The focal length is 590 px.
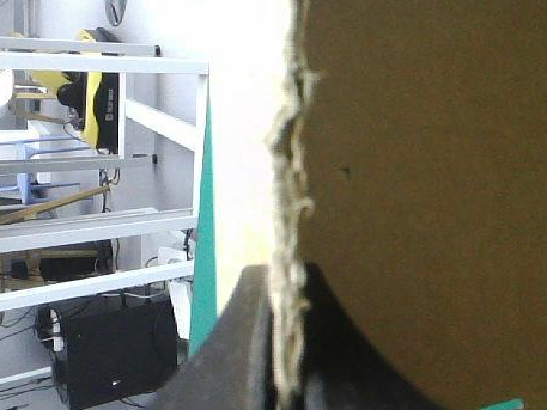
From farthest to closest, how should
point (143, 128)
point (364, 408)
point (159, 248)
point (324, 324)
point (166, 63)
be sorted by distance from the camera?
point (143, 128) → point (159, 248) → point (166, 63) → point (324, 324) → point (364, 408)

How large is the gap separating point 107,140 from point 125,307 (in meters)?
1.37

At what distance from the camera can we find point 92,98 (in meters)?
3.37

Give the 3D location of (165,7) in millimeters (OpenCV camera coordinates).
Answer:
(-557, -1021, 2990)

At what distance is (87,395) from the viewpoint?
2305 mm

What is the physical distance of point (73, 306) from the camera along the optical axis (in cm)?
230.9

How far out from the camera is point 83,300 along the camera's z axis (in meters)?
2.33

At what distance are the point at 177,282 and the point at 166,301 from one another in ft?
0.30

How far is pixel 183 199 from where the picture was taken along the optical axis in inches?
112.80

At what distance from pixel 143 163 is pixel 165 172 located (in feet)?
0.97

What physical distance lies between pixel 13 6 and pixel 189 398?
5153 millimetres

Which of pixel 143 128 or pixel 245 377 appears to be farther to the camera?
pixel 143 128

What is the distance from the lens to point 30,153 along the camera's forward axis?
3526 mm

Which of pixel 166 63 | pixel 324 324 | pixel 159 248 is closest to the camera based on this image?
pixel 324 324

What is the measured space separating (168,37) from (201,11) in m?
0.44

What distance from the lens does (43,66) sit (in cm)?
185.7

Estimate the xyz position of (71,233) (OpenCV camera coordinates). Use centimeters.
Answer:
(-66.1, 9.2, 196.5)

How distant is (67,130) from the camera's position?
375.6cm

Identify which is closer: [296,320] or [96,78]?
[296,320]

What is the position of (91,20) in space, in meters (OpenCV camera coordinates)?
(-1.300, -1.319, 4.156)

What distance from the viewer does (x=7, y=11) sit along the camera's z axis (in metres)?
4.52

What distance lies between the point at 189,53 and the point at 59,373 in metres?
1.50
